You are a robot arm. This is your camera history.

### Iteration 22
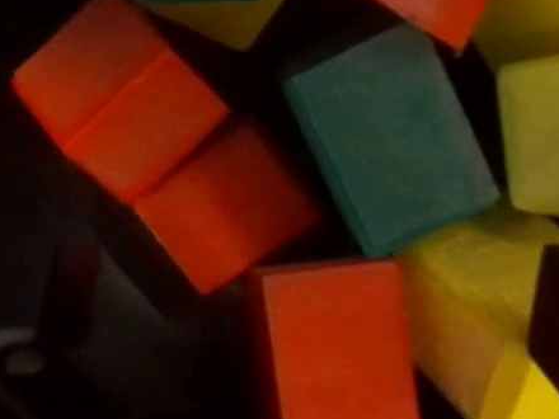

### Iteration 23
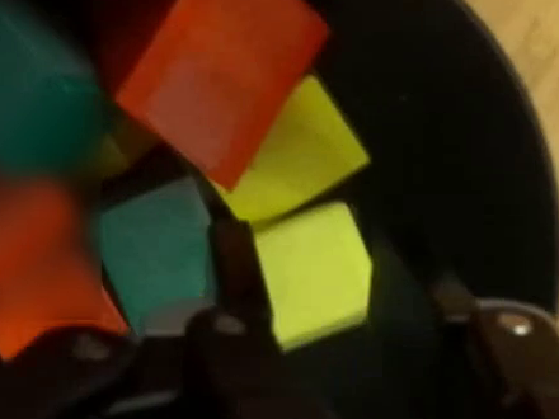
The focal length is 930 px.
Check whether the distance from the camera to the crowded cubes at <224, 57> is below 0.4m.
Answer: yes
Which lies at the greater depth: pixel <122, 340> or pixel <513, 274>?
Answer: pixel <513, 274>
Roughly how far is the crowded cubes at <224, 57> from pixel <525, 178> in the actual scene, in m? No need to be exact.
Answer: 0.07m
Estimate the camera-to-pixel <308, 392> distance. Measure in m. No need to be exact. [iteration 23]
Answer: 0.11m
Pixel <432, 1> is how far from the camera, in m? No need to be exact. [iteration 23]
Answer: 0.19m
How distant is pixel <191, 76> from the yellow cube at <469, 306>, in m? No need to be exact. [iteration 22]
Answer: 0.07m
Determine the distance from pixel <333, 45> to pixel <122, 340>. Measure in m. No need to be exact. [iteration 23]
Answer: 0.12m
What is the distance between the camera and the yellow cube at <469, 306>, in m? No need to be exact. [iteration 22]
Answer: 0.18m
